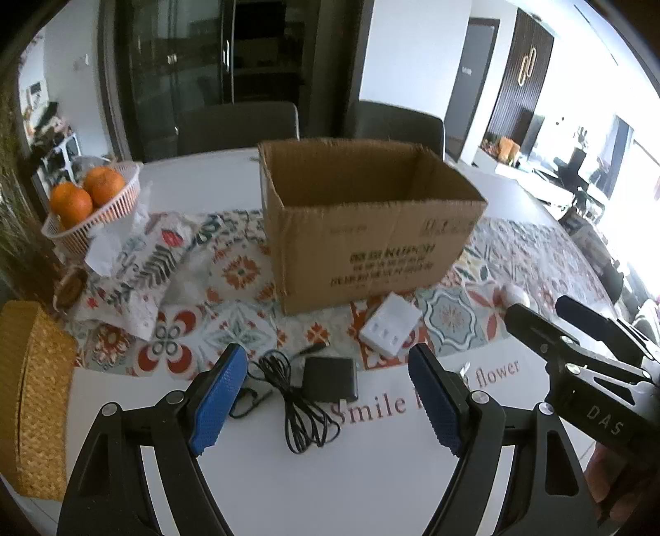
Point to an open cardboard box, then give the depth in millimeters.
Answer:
(371, 238), 224 millimeters

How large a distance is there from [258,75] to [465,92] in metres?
2.709

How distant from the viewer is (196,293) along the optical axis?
30.1cm

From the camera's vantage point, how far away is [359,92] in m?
1.132

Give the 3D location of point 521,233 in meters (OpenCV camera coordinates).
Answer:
(0.483, -0.117, 0.489)

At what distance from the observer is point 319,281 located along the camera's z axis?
0.836ft

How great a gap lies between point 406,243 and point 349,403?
173 mm

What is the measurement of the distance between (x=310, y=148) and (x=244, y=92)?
3.112 m

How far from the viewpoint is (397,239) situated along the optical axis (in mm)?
235

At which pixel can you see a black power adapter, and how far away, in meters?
[330, 379], 0.227 meters

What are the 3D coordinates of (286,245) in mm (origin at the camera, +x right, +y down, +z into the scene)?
(-33, -28, 201)

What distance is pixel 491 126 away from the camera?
1.959 meters

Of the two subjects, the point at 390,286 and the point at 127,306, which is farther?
the point at 390,286

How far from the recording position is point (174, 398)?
6.8cm

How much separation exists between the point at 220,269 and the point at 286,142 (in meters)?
0.189

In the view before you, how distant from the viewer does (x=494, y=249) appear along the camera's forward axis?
0.428 m

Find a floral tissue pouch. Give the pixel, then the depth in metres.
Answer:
[153,255], 0.266 metres

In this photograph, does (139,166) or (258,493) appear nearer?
(258,493)

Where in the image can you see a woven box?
(37, 395)

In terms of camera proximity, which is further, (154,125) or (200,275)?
(154,125)

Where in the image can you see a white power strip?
(390,329)

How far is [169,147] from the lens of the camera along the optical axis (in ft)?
4.192
